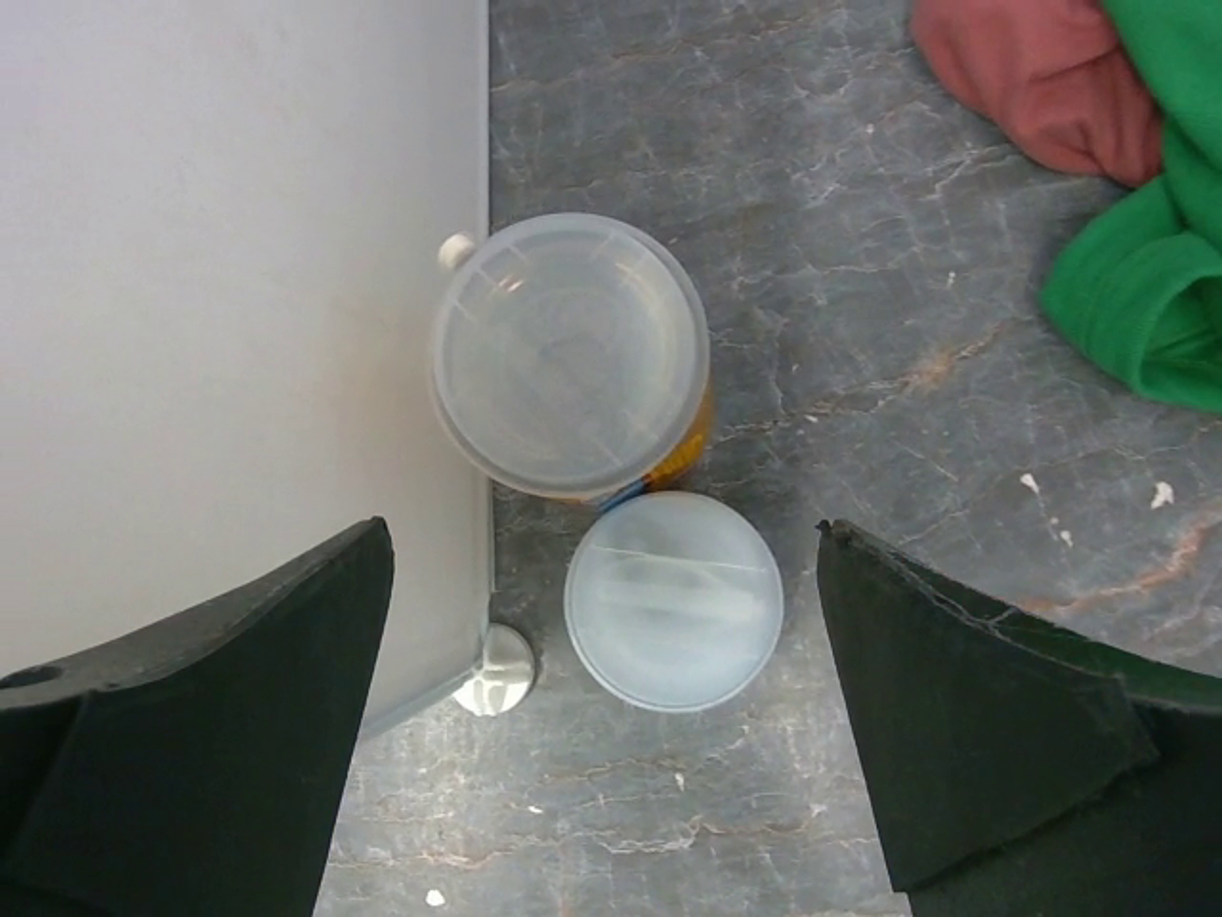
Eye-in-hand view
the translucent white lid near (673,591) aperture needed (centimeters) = 6.7
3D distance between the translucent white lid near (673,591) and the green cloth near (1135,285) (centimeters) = 18.9
